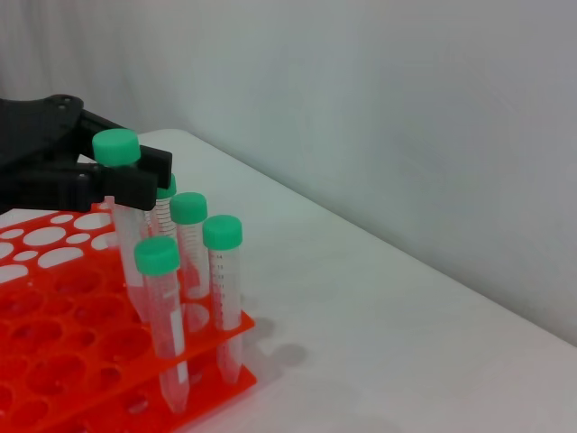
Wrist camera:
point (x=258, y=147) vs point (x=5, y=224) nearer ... point (x=5, y=224)
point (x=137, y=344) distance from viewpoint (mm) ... 313
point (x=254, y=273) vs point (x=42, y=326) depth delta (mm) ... 121
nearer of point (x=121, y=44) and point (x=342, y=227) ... point (x=342, y=227)
